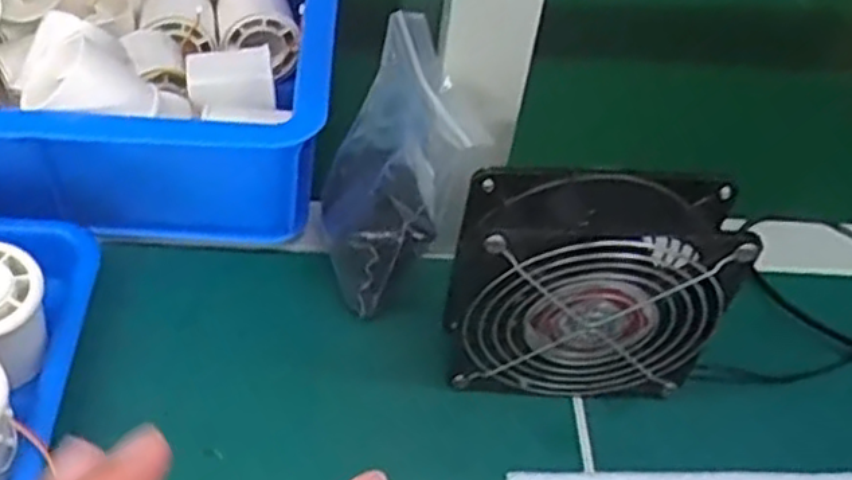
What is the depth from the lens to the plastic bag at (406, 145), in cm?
46.2
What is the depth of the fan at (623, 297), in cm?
41.7
